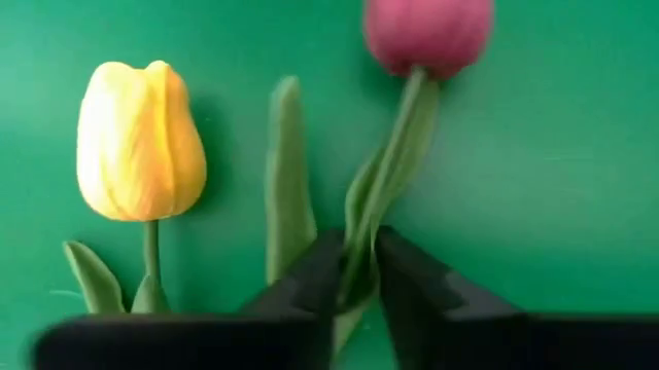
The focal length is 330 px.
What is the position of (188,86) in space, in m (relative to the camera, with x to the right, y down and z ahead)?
(-0.050, -0.034, 0.119)

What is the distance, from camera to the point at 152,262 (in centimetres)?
10.9

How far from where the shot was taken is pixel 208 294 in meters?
0.111

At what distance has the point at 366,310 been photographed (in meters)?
0.101

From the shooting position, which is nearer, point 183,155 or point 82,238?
point 183,155

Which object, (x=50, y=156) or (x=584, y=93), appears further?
(x=50, y=156)

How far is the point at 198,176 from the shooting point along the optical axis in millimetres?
101

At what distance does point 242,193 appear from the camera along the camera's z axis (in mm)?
112

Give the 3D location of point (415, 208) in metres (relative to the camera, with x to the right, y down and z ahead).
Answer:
(0.026, 0.008, 0.101)

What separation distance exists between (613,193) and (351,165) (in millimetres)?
79

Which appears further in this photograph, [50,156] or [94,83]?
[50,156]

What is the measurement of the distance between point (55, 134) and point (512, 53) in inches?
6.41

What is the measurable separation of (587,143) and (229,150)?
0.113m

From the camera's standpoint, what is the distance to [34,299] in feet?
0.396

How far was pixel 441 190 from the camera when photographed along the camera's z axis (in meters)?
0.101

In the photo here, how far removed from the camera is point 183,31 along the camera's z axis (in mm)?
121
